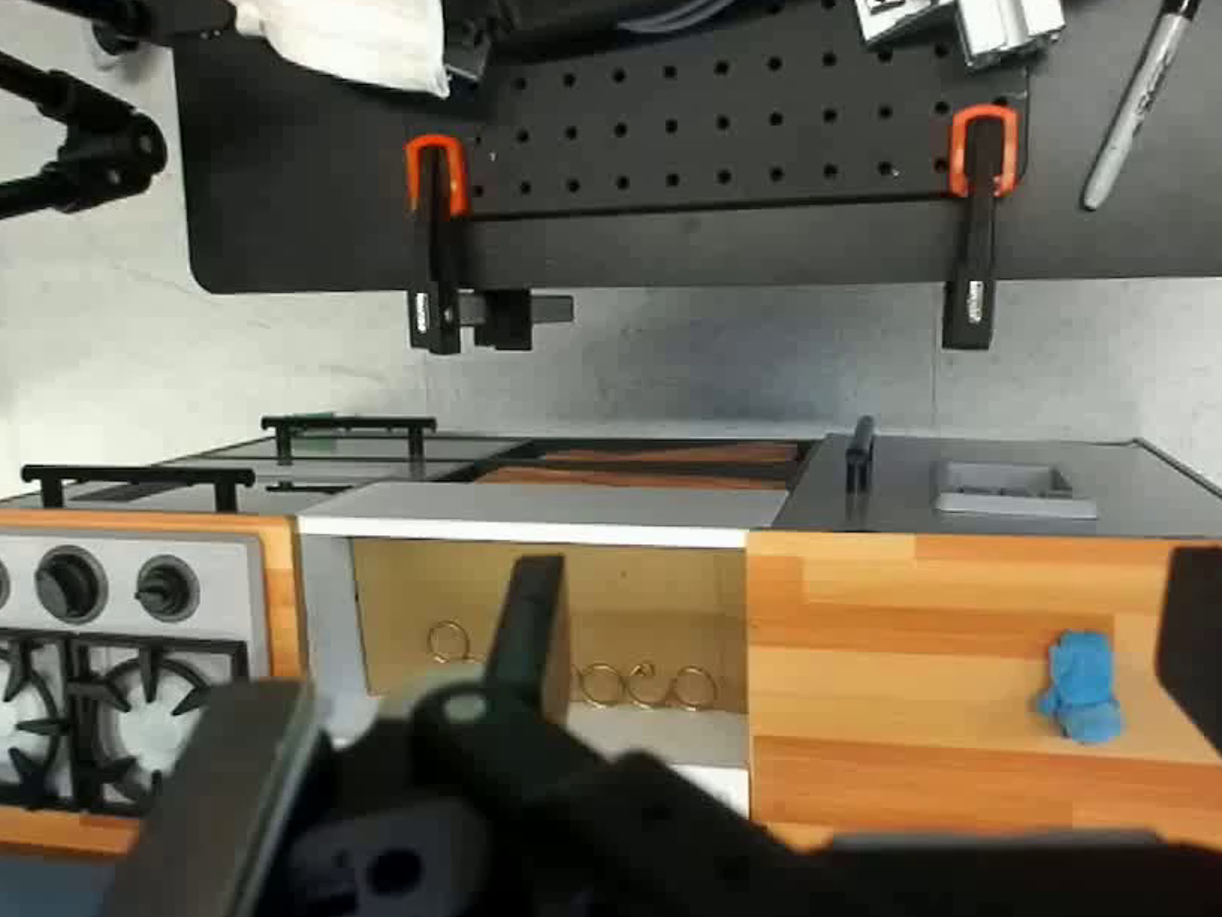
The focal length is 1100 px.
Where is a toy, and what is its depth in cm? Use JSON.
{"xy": [1083, 687], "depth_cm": 64.7}
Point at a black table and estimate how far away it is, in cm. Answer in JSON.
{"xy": [751, 240], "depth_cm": 70.7}
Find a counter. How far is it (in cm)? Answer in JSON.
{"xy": [884, 684], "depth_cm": 70.8}
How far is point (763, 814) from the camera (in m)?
0.740
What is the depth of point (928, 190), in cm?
66.9
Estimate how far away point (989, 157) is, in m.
0.644
